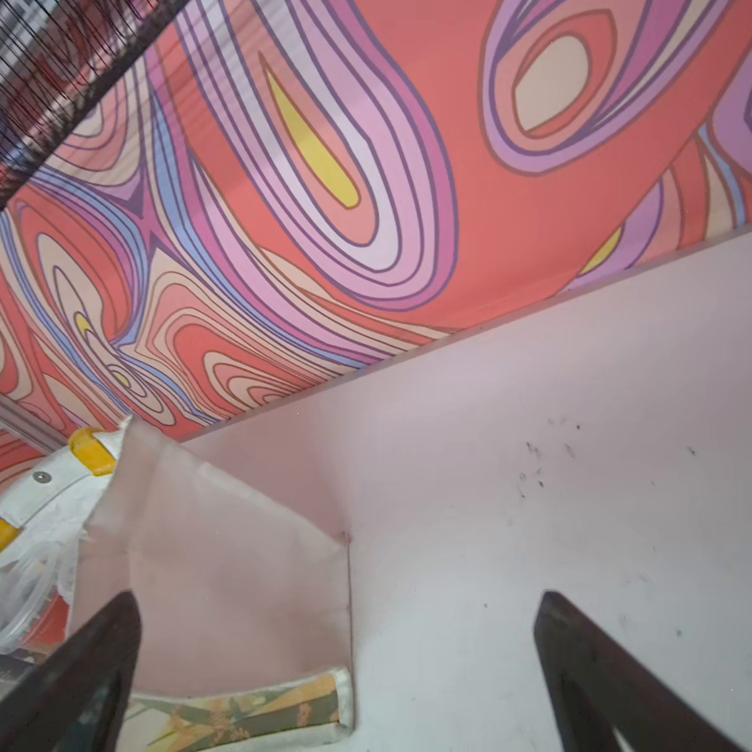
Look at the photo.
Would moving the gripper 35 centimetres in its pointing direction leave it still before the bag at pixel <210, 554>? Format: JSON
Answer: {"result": false}
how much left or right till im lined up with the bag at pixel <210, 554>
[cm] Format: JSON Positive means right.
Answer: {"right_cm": -9.0}
